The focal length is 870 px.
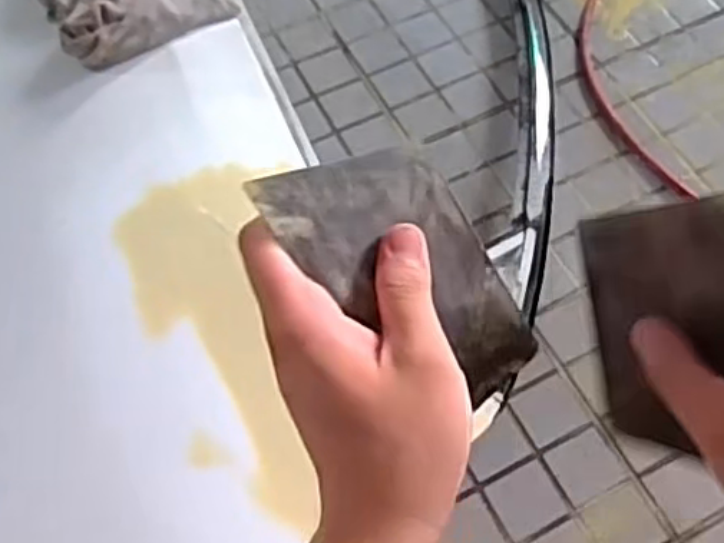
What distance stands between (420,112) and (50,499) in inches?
29.05

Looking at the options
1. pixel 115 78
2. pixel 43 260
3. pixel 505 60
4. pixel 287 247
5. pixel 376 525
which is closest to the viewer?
pixel 376 525

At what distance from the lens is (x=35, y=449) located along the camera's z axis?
0.863m

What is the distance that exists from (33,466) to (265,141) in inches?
16.55

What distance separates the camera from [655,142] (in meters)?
1.196

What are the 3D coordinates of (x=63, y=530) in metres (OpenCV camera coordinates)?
(-0.268, 0.237, 0.845)

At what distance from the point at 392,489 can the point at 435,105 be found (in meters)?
1.054

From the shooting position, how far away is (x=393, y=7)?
1432 mm

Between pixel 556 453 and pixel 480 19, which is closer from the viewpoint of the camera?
pixel 556 453

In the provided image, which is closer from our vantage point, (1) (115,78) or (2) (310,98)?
(1) (115,78)

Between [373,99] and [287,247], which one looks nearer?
[287,247]

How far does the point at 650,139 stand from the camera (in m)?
1.200

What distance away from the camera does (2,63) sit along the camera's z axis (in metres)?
1.146

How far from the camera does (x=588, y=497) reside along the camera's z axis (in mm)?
941

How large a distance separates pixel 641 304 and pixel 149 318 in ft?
2.011

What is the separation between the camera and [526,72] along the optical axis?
1.219 metres

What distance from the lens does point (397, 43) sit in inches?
54.35

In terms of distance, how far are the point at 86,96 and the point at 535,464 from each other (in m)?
0.672

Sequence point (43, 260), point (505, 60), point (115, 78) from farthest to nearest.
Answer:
1. point (505, 60)
2. point (115, 78)
3. point (43, 260)

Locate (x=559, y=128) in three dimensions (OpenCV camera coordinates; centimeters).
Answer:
(28.1, -20.4, 120.7)

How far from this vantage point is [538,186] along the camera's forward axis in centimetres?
107.5

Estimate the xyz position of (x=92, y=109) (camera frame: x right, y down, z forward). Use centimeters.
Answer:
(-30.5, -18.7, 105.7)

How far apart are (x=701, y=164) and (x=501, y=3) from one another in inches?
17.19
